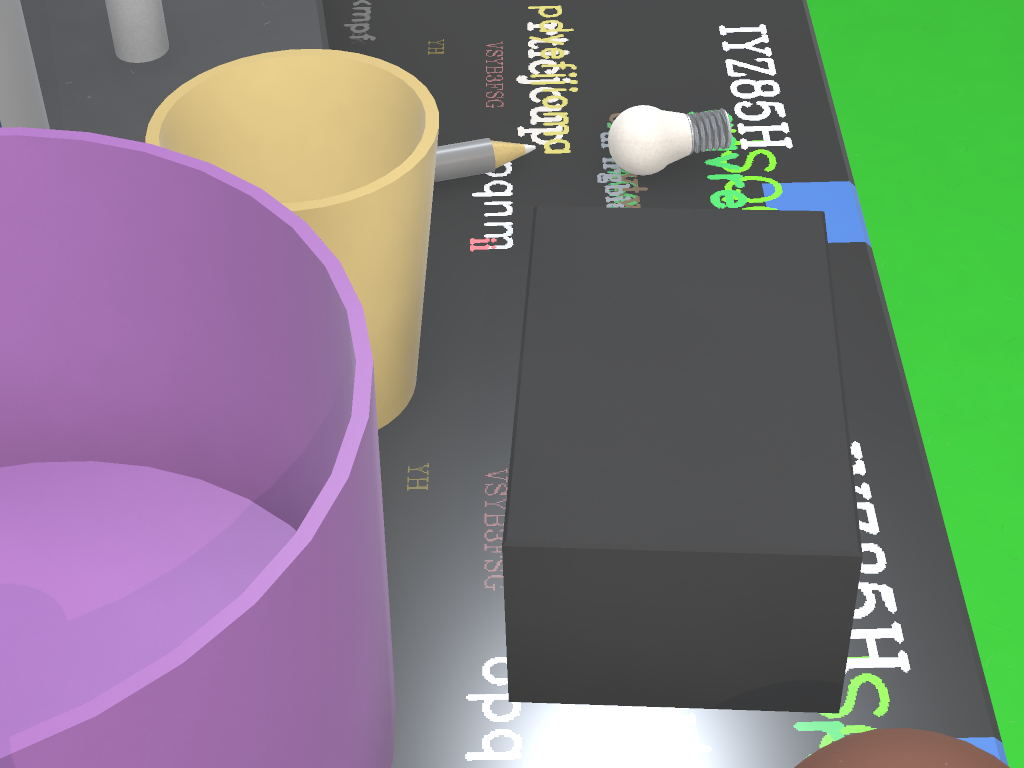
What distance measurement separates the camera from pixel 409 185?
393mm

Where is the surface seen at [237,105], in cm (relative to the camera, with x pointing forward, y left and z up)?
(42.8, 6.5, 6.6)

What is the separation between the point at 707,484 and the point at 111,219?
0.138m

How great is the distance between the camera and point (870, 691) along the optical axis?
377 millimetres

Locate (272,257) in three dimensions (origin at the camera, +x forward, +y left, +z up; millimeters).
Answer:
(358, 48, 25)

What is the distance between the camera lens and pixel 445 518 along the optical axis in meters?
0.418

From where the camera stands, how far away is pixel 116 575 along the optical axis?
1.319 ft

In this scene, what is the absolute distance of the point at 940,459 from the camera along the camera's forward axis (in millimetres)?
1748

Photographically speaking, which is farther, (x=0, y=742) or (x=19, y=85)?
(x=19, y=85)

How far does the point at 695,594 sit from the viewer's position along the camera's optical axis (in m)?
0.351

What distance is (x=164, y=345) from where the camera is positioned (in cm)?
40.0

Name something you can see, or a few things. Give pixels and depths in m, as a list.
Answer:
- bulb (664, 137): 0.507 m

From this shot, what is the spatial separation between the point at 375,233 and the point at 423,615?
0.085 m

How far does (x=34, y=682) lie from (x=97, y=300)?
84mm

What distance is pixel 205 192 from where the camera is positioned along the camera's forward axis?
36.3 centimetres

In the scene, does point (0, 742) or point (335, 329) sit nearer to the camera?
point (0, 742)

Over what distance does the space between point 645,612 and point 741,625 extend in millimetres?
19

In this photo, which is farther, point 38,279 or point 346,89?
point 346,89
